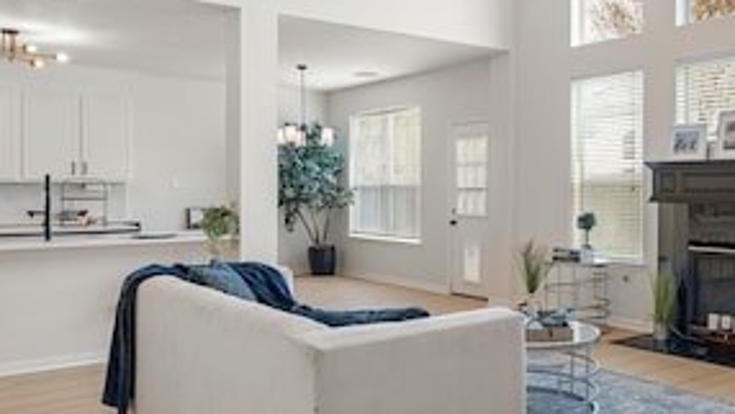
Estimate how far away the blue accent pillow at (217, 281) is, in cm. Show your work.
Opposite edges: (186, 273), (257, 298)
Real span ≈ 35.9 cm
Span in pixels = √((257 − 186)² + (298 − 273)²) = 75 px
Focal length ≈ 740 px
Distance = focal length × real span / span in pixels = 740 × 35.9 / 75 = 354.2 cm
